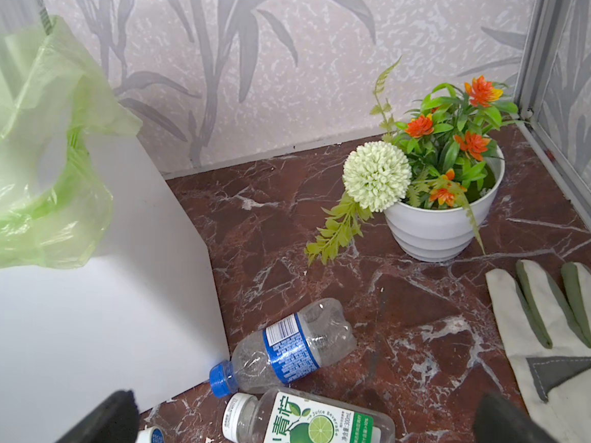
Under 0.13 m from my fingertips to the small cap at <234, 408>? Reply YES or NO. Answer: NO.
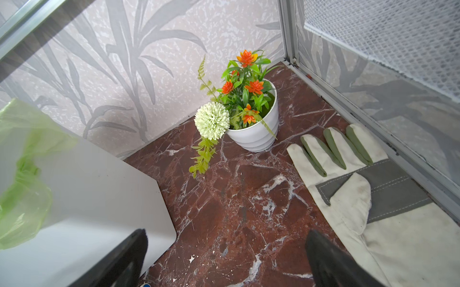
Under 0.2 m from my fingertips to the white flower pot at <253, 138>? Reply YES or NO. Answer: NO.
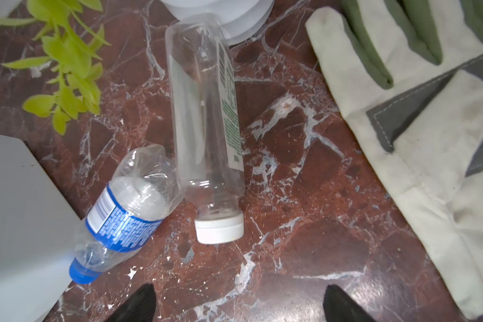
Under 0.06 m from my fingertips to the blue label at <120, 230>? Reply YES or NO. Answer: NO.
